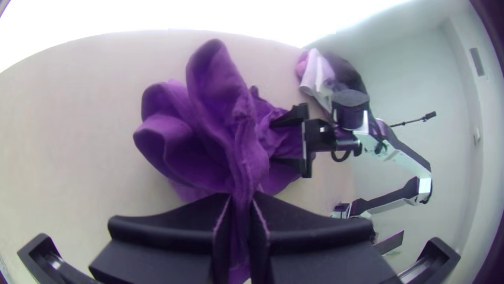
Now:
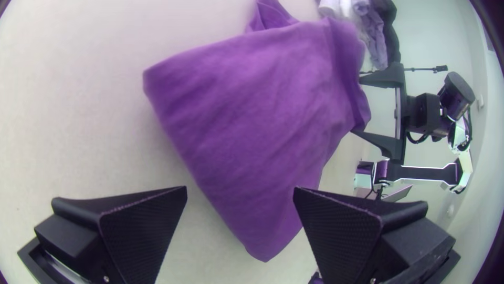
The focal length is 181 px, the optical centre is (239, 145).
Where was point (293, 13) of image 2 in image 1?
[275, 95]
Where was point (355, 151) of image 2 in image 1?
[330, 194]
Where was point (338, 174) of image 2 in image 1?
[308, 203]
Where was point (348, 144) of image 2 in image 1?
[320, 185]
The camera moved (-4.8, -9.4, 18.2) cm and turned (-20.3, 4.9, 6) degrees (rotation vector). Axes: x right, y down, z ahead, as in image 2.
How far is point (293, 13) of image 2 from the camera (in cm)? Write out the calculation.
Same point in image 1: (275, 95)
Lens distortion: too large to triangulate
Estimated depth ≈ 22.2 cm
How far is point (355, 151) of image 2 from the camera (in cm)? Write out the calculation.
Same point in image 1: (330, 194)
Lens distortion: too large to triangulate
Estimated depth ≈ 45.5 cm
